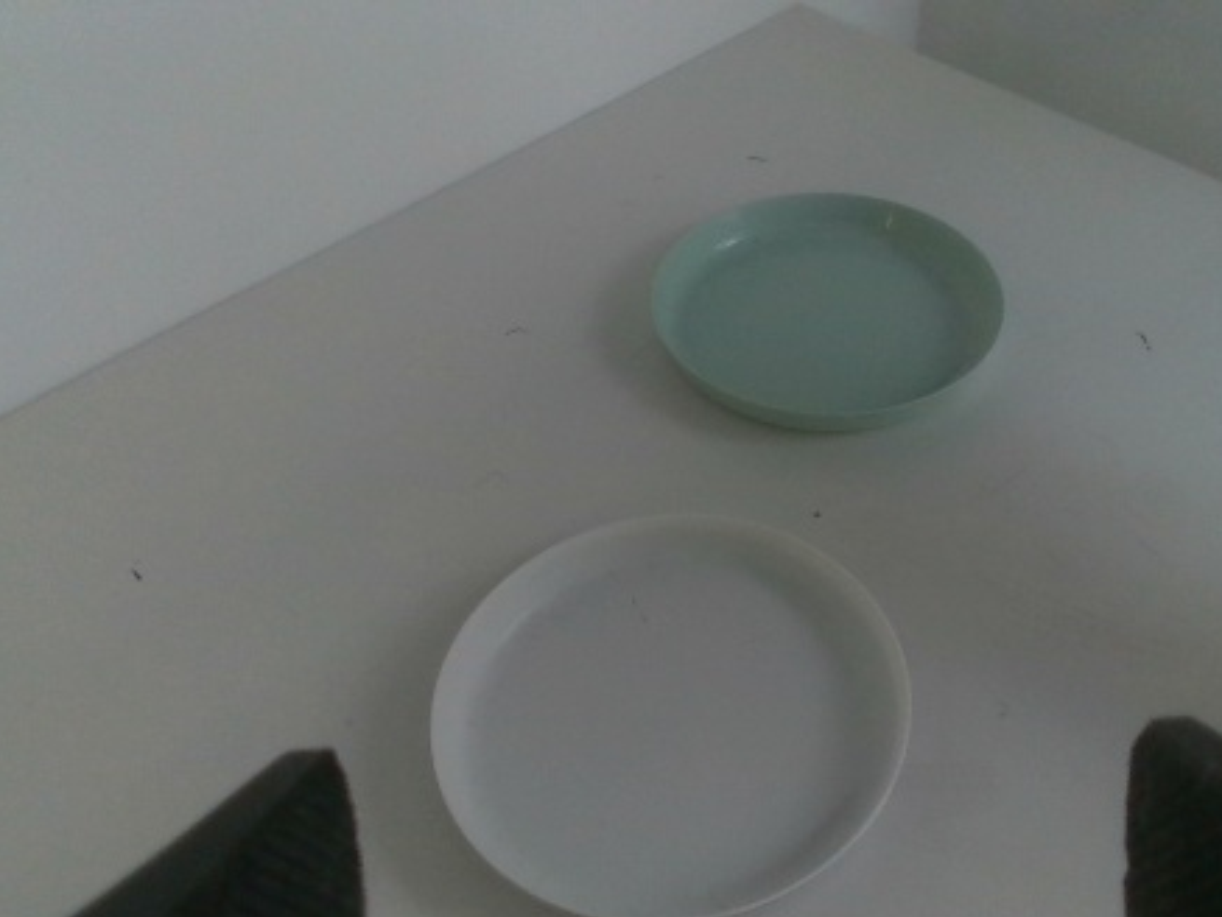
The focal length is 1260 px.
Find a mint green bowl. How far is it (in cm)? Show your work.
Pixel: (826, 292)
Endpoints: (652, 311), (1002, 311)
Apparent size = 1002 - 652 = 350 px
Real size: about 18.9 cm
Depth = focal length * real size / apparent size = 1260 * 18.9 / 350 = 68.0 cm
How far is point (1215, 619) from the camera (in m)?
0.551
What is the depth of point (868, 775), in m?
0.488
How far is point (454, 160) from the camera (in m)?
0.745
